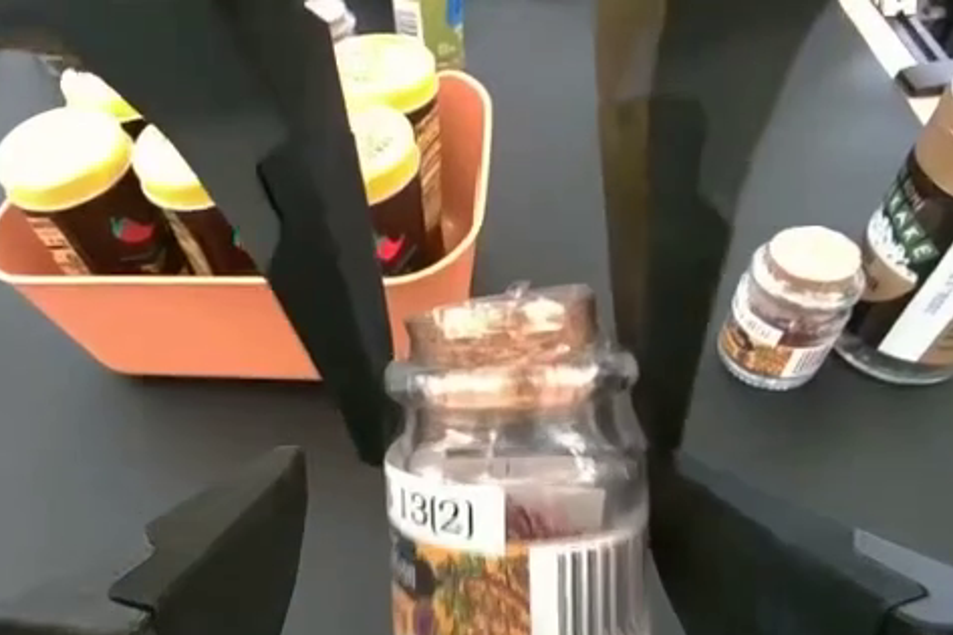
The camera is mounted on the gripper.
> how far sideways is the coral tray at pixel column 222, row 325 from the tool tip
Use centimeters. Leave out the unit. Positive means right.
-8.3
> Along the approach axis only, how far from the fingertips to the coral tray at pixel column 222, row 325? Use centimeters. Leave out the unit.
15.2
